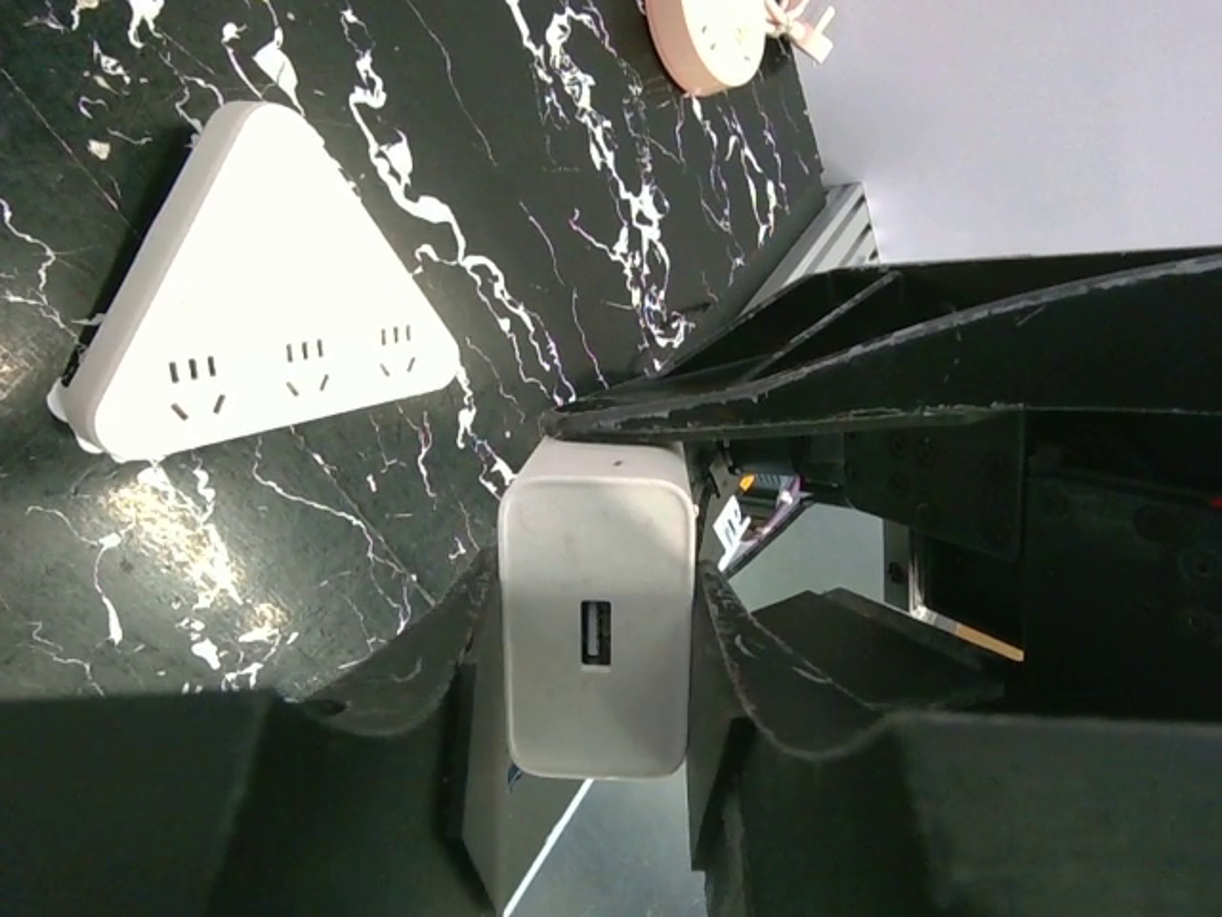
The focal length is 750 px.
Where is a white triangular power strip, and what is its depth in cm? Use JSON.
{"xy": [270, 308], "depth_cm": 27.4}
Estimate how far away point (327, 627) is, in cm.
34.4
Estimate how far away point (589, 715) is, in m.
0.12
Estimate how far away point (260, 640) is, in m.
0.32
